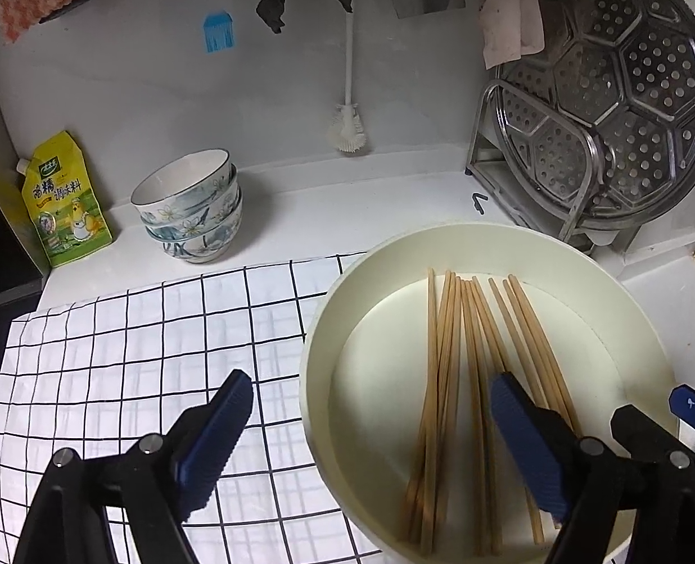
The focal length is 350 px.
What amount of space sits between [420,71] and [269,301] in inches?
13.51

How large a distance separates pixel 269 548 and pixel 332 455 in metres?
0.09

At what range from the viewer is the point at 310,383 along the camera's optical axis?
8.08 inches

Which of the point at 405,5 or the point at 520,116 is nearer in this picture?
the point at 405,5

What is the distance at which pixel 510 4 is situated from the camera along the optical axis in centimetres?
24.5

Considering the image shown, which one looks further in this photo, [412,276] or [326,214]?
[326,214]

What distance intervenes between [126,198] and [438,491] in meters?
0.51

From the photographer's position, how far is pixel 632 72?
19.3cm

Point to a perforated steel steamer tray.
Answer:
(608,91)

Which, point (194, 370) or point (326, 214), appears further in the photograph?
point (326, 214)

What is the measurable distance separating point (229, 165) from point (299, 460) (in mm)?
283

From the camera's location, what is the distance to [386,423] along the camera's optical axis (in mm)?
235

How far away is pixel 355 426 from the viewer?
234mm

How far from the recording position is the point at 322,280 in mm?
339

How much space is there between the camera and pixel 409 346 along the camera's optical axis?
277 mm

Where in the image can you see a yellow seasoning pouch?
[63,203]

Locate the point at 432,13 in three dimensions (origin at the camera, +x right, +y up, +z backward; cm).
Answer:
(9.7, 32.9, -31.8)

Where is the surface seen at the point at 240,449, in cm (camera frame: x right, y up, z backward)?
(-8.7, -13.3, -24.4)

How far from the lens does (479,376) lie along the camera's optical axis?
25.5 centimetres
